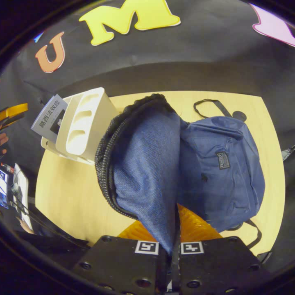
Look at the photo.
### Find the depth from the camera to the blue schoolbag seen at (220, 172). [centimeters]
32.4

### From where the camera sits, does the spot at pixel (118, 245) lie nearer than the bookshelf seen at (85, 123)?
Yes

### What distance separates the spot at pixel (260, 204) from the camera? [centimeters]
23.1

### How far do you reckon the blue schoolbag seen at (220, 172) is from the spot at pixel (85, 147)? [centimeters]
39.2

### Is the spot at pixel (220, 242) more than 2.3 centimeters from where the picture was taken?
Yes

